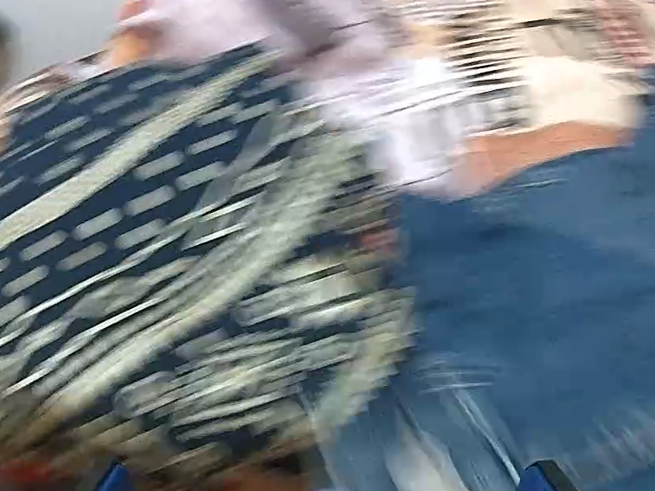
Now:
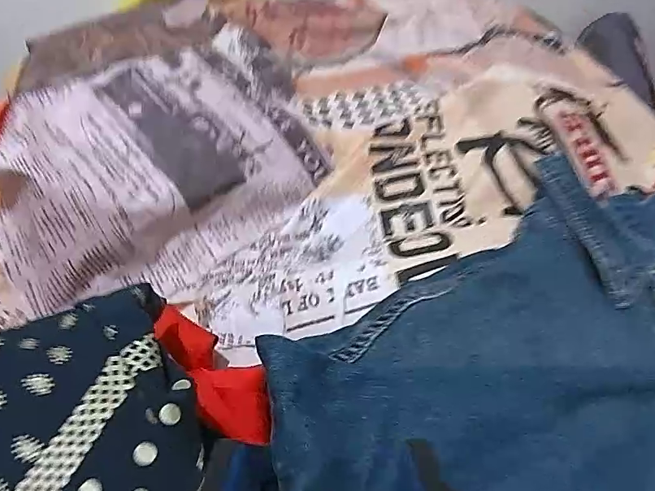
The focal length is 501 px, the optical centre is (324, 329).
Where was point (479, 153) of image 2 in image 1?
[540, 28]
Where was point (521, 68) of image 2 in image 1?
out of view
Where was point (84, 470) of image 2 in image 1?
[222, 103]
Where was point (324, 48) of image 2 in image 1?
out of view
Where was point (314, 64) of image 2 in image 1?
out of view
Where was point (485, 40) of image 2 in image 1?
out of view
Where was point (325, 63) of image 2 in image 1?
out of view
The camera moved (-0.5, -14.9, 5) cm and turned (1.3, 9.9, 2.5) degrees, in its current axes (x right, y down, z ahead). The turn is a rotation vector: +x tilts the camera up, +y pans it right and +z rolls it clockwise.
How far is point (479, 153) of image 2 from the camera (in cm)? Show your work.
Same point in image 1: (540, 28)
Lens distortion: too large to triangulate
Depth by eye ≈ 38.7 cm
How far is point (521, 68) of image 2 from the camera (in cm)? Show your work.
Same point in image 1: out of view, so can't triangulate
Depth by eye ≈ 42.4 cm
